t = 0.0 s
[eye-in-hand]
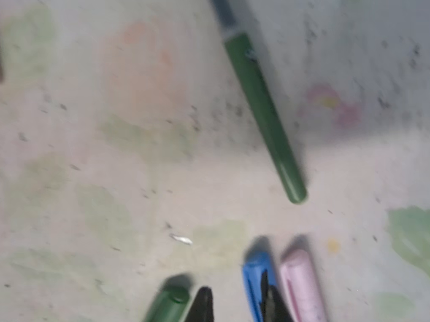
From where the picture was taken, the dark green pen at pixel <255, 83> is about 12.6 centimetres away.
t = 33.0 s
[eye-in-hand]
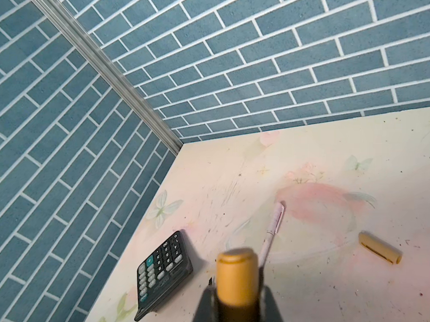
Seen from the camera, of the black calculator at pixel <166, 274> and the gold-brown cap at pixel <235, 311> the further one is the black calculator.
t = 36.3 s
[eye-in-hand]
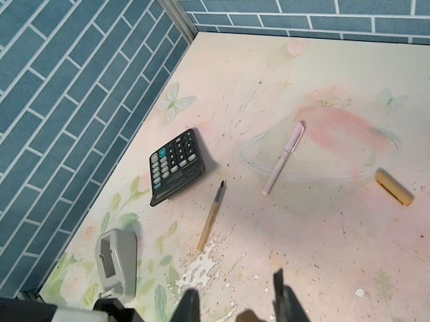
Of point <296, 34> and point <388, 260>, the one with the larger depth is point <296, 34>.
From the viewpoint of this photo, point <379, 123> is 44.8 centimetres away.
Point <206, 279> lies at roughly 48.8 centimetres from the camera.
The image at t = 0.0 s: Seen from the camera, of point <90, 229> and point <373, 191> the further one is point <90, 229>.
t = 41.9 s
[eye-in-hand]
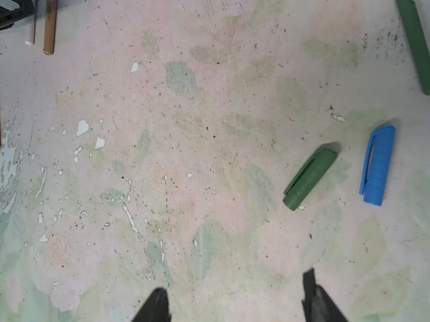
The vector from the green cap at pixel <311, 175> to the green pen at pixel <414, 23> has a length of 13.5 centimetres.
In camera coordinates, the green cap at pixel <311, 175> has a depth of 23.2 centimetres.
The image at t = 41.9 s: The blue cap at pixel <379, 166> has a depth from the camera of 21.0 centimetres.
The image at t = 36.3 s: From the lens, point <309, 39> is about 58.3 centimetres away.
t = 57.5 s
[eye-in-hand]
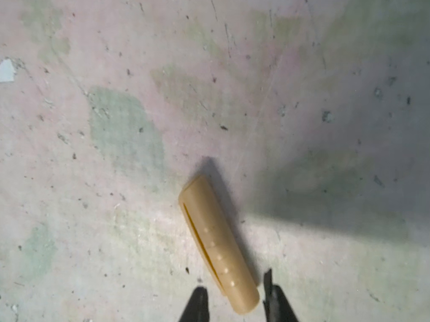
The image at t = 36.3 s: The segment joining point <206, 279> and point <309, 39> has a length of 48.6 centimetres.
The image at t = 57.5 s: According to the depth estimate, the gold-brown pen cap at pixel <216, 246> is 12.7 centimetres from the camera.
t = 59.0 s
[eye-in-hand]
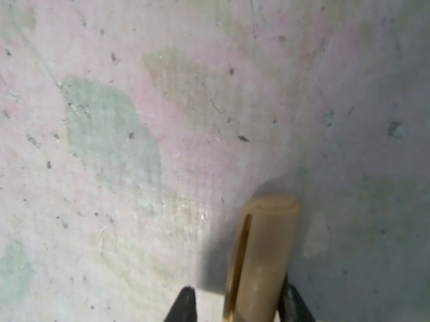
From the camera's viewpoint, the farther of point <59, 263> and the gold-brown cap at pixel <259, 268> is point <59, 263>.
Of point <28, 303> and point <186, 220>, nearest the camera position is point <186, 220>.
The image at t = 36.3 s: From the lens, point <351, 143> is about 45.8 centimetres away.
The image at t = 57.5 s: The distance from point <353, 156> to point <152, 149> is 8.5 centimetres.
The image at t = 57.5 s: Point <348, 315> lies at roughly 12.7 centimetres from the camera.
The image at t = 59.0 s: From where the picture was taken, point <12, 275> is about 13.6 centimetres away.
